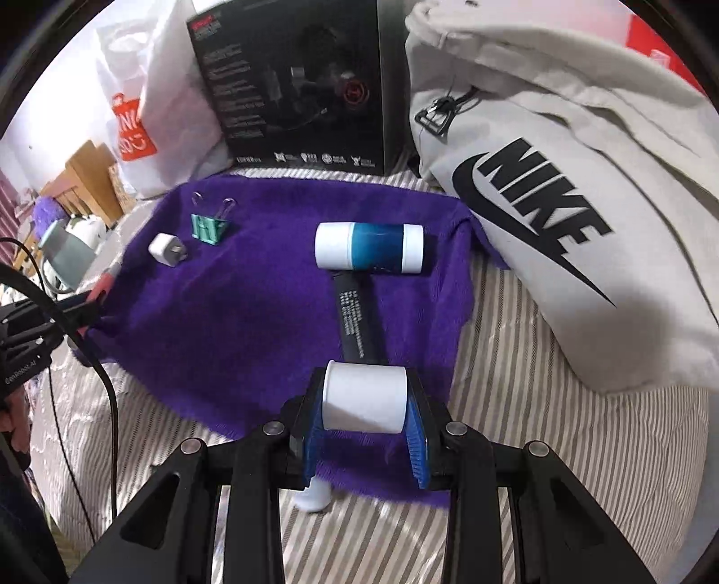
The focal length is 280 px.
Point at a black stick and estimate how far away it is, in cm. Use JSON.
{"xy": [358, 321], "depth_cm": 18.1}
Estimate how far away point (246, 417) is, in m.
0.16
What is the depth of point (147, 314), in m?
0.21
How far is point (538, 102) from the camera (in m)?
0.12
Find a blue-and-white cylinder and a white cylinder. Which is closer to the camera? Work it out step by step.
Blue-and-white cylinder: at (370, 247), depth ≈ 18.6 cm
White cylinder: at (364, 401), depth ≈ 10.1 cm
Depths: 10.1 < 18.6
Answer: white cylinder
